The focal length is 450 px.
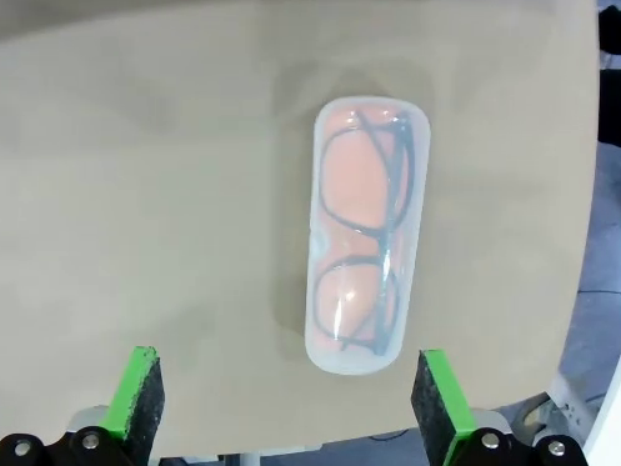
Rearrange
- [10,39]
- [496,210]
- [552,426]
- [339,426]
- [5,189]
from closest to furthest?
1. [10,39]
2. [5,189]
3. [496,210]
4. [339,426]
5. [552,426]

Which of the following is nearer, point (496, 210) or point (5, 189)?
point (5, 189)

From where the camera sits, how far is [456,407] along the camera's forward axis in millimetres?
105

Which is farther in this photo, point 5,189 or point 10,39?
point 5,189

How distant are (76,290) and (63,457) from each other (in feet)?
0.637

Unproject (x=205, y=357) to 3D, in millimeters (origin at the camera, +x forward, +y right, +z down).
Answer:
(282, -69, 82)

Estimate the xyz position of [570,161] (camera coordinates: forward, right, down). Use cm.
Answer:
(26.8, 17.6, -4.9)

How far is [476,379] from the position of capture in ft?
1.051

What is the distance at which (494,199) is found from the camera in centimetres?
27.1

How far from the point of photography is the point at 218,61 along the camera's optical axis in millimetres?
223

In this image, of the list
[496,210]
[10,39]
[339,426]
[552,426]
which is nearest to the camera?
[10,39]

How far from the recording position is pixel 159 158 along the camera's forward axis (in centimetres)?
23.6

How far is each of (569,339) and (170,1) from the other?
161.8 centimetres

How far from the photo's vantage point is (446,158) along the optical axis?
0.845ft

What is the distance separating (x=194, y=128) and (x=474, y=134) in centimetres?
16.2

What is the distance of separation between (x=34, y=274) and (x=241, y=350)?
0.144 m

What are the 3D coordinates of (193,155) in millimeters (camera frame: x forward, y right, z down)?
(238, -64, -43)

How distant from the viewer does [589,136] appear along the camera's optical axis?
0.264 m

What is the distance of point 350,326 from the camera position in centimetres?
28.5

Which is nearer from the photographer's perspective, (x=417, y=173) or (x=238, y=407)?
(x=417, y=173)

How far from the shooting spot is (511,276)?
0.292 metres

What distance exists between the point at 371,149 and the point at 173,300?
0.149 m

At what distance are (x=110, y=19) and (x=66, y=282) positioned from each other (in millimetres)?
160
